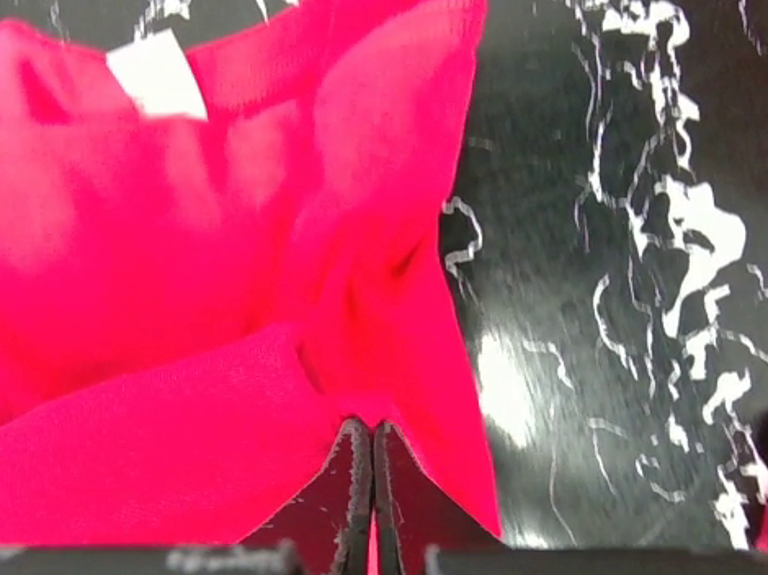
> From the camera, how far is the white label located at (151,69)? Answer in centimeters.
23.6 centimeters
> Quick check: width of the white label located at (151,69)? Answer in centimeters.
2.4 centimeters
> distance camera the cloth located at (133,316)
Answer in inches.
9.6 inches
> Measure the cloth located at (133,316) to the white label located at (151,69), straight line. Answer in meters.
0.092 meters
